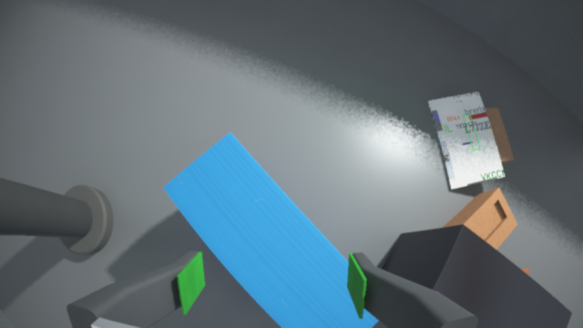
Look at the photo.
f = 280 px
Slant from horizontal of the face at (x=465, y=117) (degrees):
22
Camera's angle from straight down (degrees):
17
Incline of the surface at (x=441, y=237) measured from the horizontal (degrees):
90
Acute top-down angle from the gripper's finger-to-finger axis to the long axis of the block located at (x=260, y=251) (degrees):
48
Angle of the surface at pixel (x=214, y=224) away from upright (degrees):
90
